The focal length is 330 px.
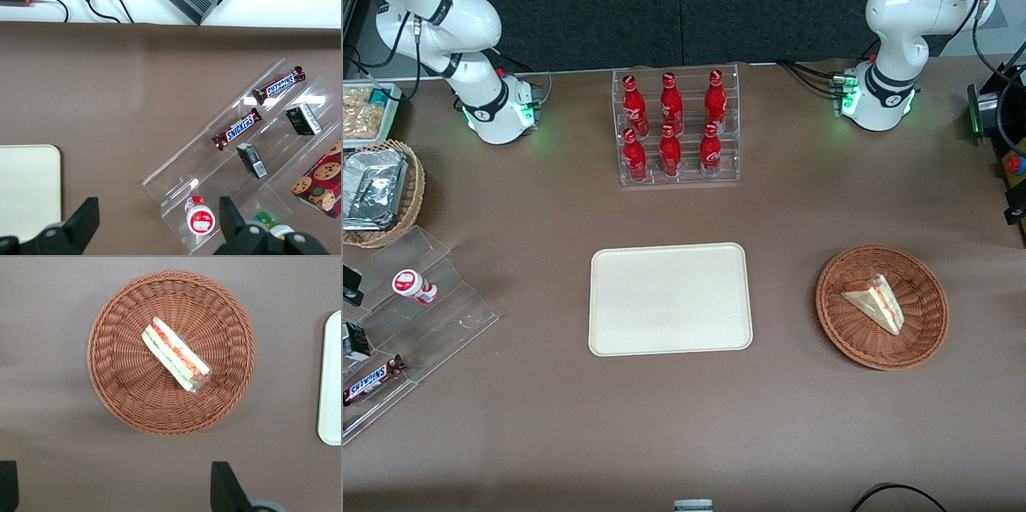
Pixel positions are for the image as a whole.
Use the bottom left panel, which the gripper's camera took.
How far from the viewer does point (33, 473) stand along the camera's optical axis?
66.1 centimetres

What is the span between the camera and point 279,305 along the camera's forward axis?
62.6 centimetres

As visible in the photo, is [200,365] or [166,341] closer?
[200,365]

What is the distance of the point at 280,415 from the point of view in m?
0.67

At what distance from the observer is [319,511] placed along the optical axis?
2.372 ft

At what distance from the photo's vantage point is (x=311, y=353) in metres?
0.65

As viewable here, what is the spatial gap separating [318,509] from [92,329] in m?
0.59

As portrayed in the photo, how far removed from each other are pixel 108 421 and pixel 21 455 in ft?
0.63

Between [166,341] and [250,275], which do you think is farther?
[250,275]

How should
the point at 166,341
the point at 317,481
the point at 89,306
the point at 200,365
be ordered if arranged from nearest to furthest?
1. the point at 200,365
2. the point at 166,341
3. the point at 89,306
4. the point at 317,481

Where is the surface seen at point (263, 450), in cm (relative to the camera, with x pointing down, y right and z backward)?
(13.1, 18.4, -68.5)

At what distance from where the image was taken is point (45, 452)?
2.144ft

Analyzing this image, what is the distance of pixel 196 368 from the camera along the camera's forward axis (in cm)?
52.3

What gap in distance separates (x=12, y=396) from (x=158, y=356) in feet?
1.01

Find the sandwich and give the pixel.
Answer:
(174, 355)

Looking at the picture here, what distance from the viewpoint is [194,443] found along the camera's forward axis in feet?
2.20

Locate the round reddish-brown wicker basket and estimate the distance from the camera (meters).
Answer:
(122, 375), 0.622 meters

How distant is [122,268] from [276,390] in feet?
1.24

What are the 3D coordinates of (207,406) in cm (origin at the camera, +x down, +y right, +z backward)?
(4.0, 6.7, -62.6)
